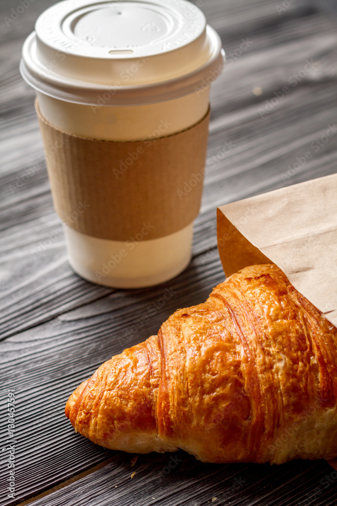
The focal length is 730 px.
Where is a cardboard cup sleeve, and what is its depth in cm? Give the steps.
Pixel: (126, 181)
Edges: (49, 178), (202, 182)
Size in the image = sqrt((202 - 49)^2 + (182 - 178)^2) = 153 px
Actual size: about 7.7 cm
Distance from the camera = focal length * actual size / size in the image = 730 * 7.7 / 153 = 36.7 cm
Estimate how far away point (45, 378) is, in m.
0.36
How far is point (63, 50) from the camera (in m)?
0.33
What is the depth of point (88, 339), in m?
0.38
